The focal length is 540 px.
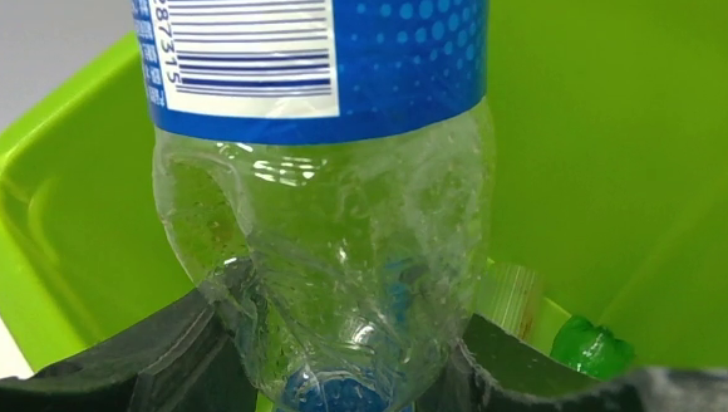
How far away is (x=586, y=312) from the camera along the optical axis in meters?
0.47

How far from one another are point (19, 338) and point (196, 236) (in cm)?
13.3

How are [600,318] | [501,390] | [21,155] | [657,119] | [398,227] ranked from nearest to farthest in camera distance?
[501,390], [398,227], [21,155], [657,119], [600,318]

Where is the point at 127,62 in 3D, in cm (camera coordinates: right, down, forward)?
(-10.8, -6.6, 24.5)

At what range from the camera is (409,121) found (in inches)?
3.18

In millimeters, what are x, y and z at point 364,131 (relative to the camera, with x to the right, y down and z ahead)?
(0, -11, 78)

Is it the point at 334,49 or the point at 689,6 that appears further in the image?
the point at 689,6

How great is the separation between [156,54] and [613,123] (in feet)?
0.97

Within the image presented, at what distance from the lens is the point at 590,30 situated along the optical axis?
11.21 inches

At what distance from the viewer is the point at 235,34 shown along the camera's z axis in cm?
7.4

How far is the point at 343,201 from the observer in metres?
0.08

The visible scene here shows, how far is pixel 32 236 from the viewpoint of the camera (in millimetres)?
221

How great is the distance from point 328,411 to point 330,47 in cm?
6.6

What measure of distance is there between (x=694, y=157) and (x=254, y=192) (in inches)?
11.16

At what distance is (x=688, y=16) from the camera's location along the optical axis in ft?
0.80

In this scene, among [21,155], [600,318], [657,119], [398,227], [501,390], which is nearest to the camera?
[501,390]

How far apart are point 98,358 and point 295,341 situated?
1.22 inches

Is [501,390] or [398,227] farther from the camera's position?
[398,227]

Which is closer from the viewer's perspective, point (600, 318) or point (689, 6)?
point (689, 6)

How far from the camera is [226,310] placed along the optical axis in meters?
0.10

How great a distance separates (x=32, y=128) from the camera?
9.08 inches

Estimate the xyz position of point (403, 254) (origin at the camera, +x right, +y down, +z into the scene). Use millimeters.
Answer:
(6, 8, 89)

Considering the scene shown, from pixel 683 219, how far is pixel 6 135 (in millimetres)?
356
